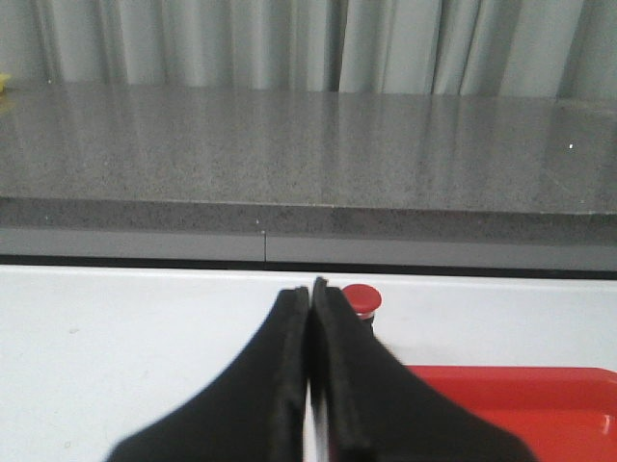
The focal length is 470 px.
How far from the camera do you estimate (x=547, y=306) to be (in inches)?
21.29

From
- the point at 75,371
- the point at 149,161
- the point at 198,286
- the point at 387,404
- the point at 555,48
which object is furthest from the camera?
the point at 555,48

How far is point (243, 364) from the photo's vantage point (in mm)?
82

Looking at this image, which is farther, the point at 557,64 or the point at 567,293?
the point at 557,64

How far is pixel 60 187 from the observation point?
0.58 metres

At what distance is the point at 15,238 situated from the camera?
582 millimetres

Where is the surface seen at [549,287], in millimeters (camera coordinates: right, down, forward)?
(289, 94, 575)

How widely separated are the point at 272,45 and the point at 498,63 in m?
0.53

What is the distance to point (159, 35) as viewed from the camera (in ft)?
3.54

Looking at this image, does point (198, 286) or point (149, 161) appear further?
point (149, 161)

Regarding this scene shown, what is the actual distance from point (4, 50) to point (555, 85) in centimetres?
125.1

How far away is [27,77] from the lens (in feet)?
3.65

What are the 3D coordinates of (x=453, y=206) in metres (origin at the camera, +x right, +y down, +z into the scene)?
(0.168, -0.004, 0.551)

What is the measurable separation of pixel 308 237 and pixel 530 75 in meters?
0.82

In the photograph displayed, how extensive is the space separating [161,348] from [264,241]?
0.17 m

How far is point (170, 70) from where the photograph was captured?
1118 millimetres

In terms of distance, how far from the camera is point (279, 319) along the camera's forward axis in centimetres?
10.3

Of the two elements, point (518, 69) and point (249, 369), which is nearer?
point (249, 369)

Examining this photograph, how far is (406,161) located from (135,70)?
715 mm

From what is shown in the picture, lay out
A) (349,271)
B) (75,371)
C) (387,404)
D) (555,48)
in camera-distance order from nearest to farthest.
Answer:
(387,404) → (75,371) → (349,271) → (555,48)

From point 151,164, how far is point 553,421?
548 millimetres

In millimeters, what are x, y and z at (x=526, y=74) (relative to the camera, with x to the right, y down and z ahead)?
(507, -315, 1110)

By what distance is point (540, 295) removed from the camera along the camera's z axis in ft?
1.83
